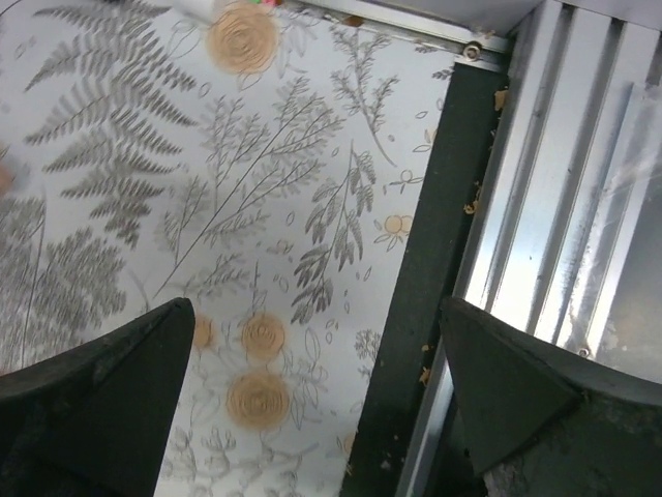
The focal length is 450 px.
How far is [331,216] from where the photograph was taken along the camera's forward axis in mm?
268

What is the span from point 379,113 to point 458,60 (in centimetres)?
6.9

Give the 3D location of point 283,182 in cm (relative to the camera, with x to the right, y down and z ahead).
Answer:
(-2.8, -3.9, 26.5)

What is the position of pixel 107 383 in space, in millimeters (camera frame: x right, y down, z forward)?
(-45, 27, 89)

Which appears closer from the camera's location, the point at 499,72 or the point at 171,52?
the point at 171,52

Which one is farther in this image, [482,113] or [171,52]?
[482,113]

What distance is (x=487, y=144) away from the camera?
0.28 metres

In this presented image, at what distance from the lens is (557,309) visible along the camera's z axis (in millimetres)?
272

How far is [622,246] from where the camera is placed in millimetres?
271

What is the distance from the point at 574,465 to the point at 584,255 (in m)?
0.23

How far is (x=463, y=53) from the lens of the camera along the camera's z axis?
11.36 inches

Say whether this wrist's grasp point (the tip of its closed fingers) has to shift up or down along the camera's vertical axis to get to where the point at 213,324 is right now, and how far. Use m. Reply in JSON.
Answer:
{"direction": "down", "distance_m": 0.026}

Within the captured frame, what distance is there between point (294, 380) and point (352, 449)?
0.06 m

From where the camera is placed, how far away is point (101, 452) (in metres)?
0.09

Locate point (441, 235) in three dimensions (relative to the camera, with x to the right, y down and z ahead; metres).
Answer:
(0.067, -0.008, 0.276)

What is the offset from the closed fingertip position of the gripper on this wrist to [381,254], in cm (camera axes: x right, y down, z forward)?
(3.5, -1.7, 12.1)

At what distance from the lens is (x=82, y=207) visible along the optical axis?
262 mm

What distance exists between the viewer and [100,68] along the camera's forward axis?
0.840ft

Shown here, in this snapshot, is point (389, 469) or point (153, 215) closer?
point (153, 215)

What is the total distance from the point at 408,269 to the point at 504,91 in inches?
4.91

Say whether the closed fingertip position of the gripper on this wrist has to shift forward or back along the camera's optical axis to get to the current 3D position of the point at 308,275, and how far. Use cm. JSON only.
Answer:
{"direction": "forward", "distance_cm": 12.1}

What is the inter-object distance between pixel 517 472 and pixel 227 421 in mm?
218

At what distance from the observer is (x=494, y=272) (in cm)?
27.3

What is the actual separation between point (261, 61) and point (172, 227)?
11.0cm

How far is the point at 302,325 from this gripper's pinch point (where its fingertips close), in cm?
12.6
